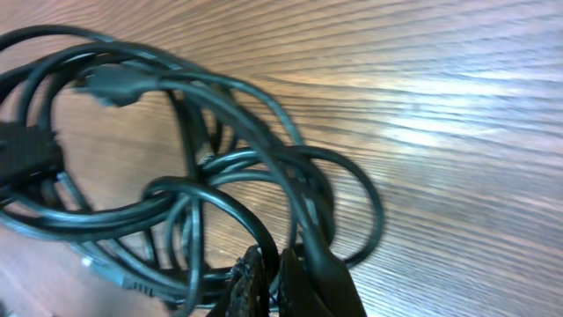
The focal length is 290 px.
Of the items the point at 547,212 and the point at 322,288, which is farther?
the point at 547,212

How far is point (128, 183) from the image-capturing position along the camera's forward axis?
13.20 inches

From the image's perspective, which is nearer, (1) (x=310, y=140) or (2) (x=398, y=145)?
(2) (x=398, y=145)

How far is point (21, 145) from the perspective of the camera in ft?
0.348

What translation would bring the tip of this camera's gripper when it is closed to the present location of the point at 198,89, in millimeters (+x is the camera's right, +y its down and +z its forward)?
(-33, -63, 23)

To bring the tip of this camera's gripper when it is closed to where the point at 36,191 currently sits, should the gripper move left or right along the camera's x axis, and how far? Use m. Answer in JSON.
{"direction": "left", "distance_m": 0.092}

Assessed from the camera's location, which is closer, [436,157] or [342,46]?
[436,157]

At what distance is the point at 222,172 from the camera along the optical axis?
124 millimetres

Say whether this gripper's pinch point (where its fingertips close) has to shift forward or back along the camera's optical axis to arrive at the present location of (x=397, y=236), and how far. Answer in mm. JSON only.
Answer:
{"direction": "forward", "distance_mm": 94}

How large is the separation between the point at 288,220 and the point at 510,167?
0.149 metres

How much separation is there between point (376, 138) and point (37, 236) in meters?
0.184

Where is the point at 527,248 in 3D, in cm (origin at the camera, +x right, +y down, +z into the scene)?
(13.7, 5.0, 15.6)

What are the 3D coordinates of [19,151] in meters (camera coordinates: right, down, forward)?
(-0.096, -0.002, 0.105)

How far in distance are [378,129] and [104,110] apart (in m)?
0.337

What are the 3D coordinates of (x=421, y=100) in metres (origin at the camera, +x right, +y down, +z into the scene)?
(0.091, -0.036, 0.181)

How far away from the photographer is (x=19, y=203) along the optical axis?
10.7 cm

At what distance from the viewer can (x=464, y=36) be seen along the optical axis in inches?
6.65

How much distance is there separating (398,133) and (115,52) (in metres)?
0.168

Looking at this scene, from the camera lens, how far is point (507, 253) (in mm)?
160

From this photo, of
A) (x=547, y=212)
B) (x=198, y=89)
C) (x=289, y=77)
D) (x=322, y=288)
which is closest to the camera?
(x=322, y=288)

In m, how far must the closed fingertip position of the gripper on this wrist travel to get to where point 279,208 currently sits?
0.139

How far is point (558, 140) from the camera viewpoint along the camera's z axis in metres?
0.149

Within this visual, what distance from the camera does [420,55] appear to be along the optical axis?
0.181 metres

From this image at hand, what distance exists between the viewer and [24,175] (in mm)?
104

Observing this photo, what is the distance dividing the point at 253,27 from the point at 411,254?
21.3 centimetres

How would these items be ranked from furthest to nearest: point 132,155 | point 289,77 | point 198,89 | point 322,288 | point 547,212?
point 132,155
point 289,77
point 547,212
point 198,89
point 322,288

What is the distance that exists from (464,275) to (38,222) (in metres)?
0.215
